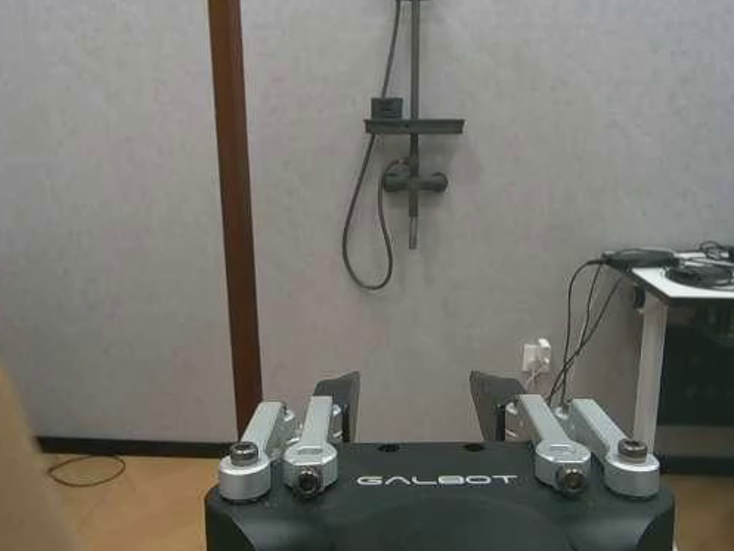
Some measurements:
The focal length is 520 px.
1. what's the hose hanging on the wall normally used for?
it carries water to a handheld shower head.
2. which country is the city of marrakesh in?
marrakesh is in morocco.
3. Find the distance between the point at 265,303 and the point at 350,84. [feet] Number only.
2
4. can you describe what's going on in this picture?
a robot gripper is in the foreground, facing a light grey wall with a dark shower set and a brown vertical strip on it. to the right there's a white-topped table with black cables and a device on it, and a white plug in the wall nearby. the floor is a tan colour with a dark skirting board along the wall.
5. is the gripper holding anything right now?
no, its jaws are open and there's nothing between them.
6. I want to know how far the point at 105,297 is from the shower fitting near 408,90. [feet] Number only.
4
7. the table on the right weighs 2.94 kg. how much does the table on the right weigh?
it weighs 2.94 kg.
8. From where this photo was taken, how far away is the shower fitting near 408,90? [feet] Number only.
4
